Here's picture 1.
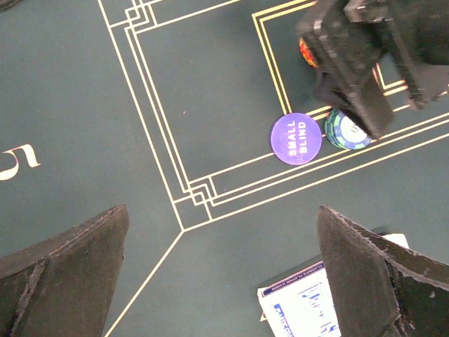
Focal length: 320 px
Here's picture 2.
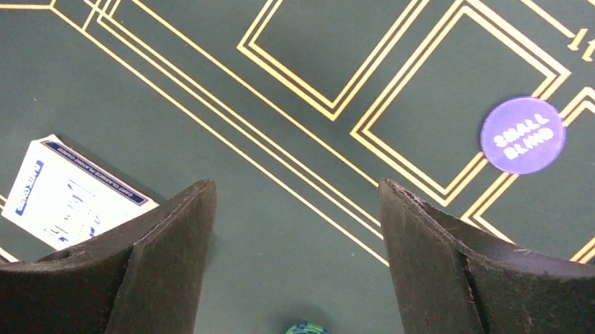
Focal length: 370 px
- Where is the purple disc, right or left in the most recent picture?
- Right
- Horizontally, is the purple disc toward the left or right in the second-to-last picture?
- Right
